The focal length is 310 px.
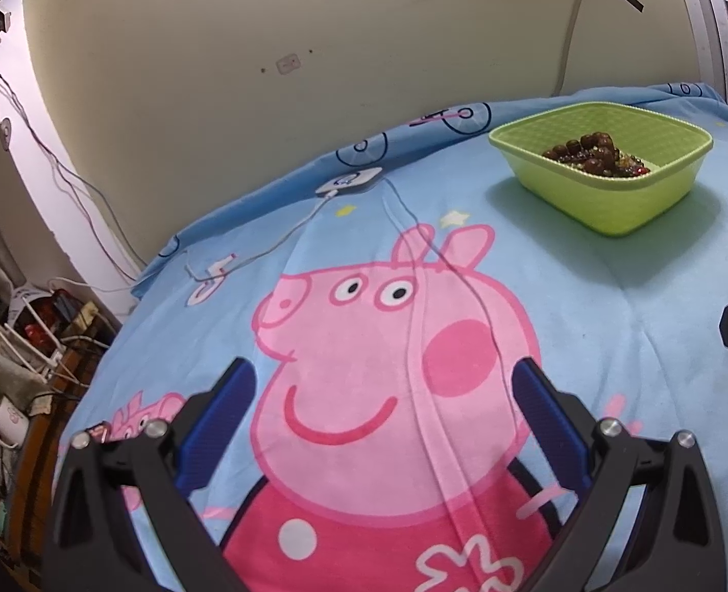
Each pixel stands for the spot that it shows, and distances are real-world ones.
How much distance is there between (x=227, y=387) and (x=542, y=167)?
219 mm

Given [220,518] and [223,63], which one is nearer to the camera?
[220,518]

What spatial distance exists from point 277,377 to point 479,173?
0.277m

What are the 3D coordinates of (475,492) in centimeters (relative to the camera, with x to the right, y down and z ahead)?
(4.5, 8.3, 10.8)

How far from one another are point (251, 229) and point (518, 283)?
400 mm

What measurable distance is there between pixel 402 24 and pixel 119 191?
626 mm

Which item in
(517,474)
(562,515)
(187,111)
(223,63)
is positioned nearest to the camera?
(562,515)

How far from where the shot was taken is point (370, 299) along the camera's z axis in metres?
0.229

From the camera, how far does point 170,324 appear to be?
35.1 centimetres

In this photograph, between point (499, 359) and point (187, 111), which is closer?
point (499, 359)

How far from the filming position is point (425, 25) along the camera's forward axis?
0.991 ft

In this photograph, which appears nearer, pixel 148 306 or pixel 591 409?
pixel 591 409

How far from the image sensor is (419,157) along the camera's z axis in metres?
0.404

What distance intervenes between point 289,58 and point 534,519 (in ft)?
1.732

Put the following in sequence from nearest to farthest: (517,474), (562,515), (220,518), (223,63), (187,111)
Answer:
(562,515), (517,474), (220,518), (223,63), (187,111)

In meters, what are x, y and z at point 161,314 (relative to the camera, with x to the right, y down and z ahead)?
(-0.294, 0.030, 0.388)

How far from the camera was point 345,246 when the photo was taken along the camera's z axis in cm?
30.0

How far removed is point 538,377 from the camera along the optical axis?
0.088 metres

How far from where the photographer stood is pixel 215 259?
0.446 m

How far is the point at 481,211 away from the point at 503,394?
0.170m

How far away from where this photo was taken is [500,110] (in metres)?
0.340

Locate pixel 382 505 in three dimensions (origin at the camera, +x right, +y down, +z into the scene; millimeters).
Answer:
(7, 96, 120)

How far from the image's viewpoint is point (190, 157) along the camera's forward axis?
454 millimetres
